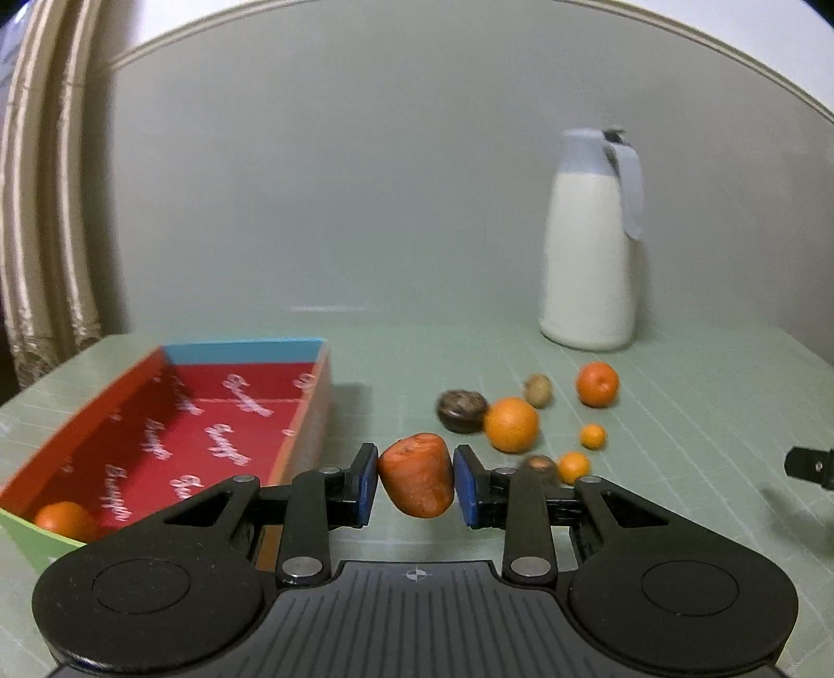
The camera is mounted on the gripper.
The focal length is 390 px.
Which side should I shove the jug from, right or left, so it slides out of the frame across the closer side edge?
A: left B: right
A: left

Moving rightward in the image from the jug, is the gripper heading away from or toward the dark brown wrinkled fruit at x=462, y=410?
A: toward B: away from
B: away from

Moving at the same steady speed straight from the camera, which could the gripper reach first, the jug or the tangerine at x=511, y=422?
A: the tangerine B: the jug
A: the tangerine

Would a student be correct in claiming the camera is closer to the tangerine at x=511, y=422 than to the jug?
A: yes B: no
A: yes

If the length of the jug is found by multiplying the length of the tangerine at x=511, y=422 by some factor, would a factor bigger than 1 be wrong?
A: yes B: no
B: no

If you slide a card upward over the picture from the bottom, which of the jug or the dark brown wrinkled fruit at x=462, y=410 disappears sooner?
A: the dark brown wrinkled fruit B: the jug
A: the dark brown wrinkled fruit

